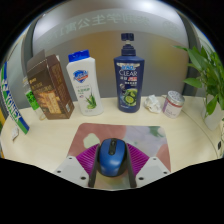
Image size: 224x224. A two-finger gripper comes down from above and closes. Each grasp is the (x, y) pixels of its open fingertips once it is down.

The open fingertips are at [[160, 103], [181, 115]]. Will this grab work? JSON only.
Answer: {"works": false, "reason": "slips"}

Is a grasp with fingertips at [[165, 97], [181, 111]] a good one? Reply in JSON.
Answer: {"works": true}

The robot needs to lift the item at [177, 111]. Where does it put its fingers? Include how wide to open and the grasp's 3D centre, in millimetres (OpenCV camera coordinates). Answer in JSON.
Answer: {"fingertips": [[163, 98], [184, 109]], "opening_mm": 90, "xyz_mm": [212, -28, 244]}

